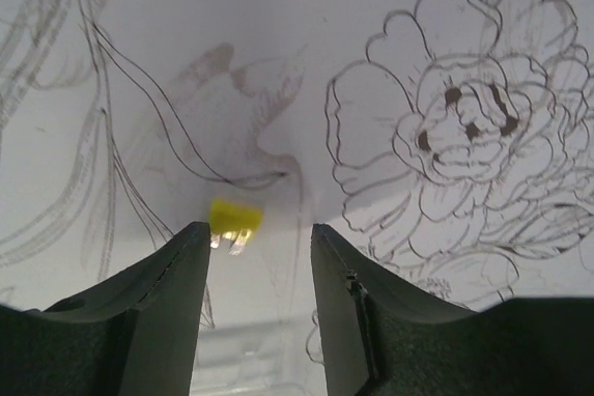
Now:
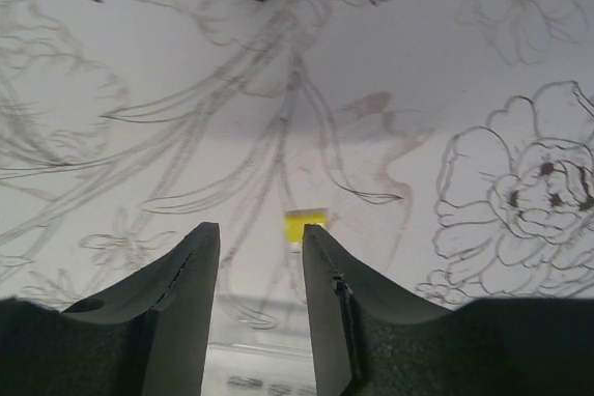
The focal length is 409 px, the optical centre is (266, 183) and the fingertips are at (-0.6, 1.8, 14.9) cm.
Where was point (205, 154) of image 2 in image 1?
[15, 181]
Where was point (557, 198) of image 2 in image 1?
[473, 128]
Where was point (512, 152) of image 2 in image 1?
[407, 85]
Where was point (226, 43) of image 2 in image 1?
out of view
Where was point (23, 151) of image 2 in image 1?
out of view
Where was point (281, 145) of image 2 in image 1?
[113, 145]
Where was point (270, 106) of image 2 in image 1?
[78, 97]
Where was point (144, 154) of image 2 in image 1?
out of view
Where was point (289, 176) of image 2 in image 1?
[136, 182]
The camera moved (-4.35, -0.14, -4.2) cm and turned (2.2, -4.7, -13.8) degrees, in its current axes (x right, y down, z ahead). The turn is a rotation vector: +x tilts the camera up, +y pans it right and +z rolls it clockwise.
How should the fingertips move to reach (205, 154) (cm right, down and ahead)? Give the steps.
Same point in image 1: (15, 181)
Lens distortion: small
Corrected for the turn = (15, 181) rotated by (-2.2, 4.7, 13.8) degrees = (65, 143)
Shift in x = 65 - 205 = -140 px
Pixels from centre = 65 - 266 = -201 px
Depth = (focal length * move right - pixels from centre * move ahead) / shift = (409 * (-4.35) - (-201) * (-4.2)) / (-140) = (-1779.15 - 844.2) / (-140) = -2623.35 / (-140) = 18.7 cm
Right of the camera = (x - centre x) * depth / focal length = (205 - 266) * 18.7 / 409 = -2.8 cm
Down from the camera = (y - centre y) * depth / focal length = (154 - 183) * 18.7 / 409 = -1.3 cm
From the fingertips = (right, down, depth) - fingertips = (-2.8, -1.3, 18.7) - (-0.6, 1.8, 14.9) = (-2.2, -3.1, 3.8) cm
Would the fingertips close on that exact spot? no
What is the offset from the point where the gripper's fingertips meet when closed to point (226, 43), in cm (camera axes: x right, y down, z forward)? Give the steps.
Same point in image 1: out of view, so can't triangulate
Depth ~ 17.0 cm
Right of the camera = (x - centre x) * depth / focal length = (226 - 266) * 17.0 / 409 = -1.7 cm
Down from the camera = (y - centre y) * depth / focal length = (43 - 183) * 17.0 / 409 = -5.8 cm
From the fingertips = (right, down, depth) - fingertips = (-1.7, -5.8, 17.0) - (-0.6, 1.8, 14.9) = (-1.1, -7.6, 2.1) cm
Would the fingertips close on that exact spot? no
